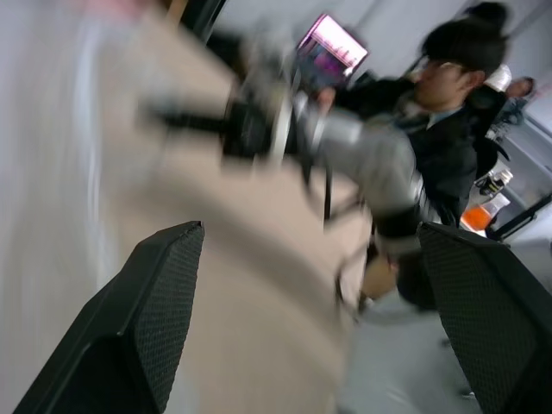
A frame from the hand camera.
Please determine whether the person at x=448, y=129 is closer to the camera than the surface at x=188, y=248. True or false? false
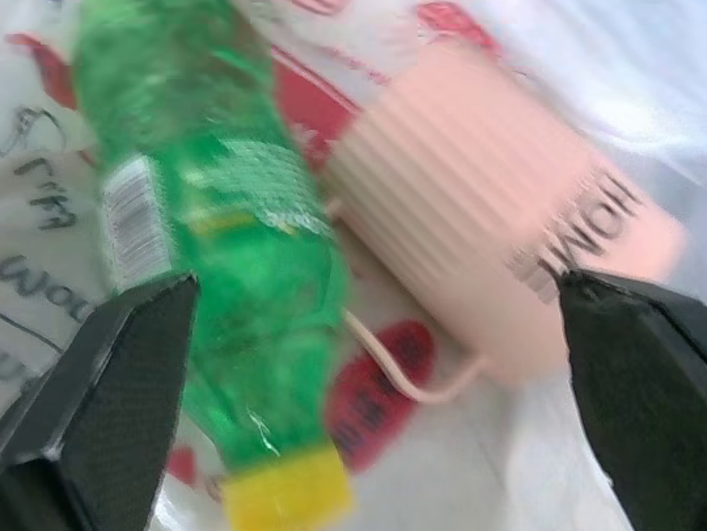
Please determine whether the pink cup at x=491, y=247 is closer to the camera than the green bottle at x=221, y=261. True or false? false
